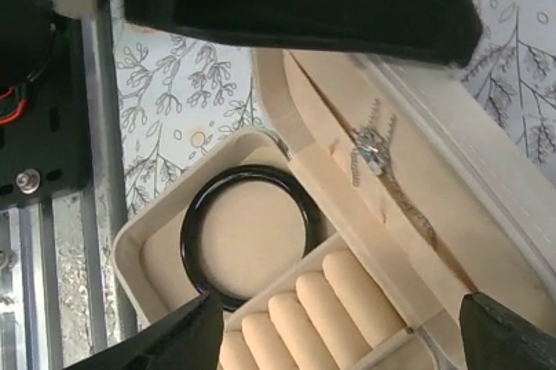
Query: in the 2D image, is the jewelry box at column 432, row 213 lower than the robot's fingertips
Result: No.
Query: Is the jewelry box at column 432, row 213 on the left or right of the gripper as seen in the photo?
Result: Confirmed: right.
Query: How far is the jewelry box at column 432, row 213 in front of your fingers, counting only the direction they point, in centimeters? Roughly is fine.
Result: That'd be 5 centimeters.
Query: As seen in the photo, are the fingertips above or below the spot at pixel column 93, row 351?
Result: In the photo, the fingertips are above the spot at pixel column 93, row 351.
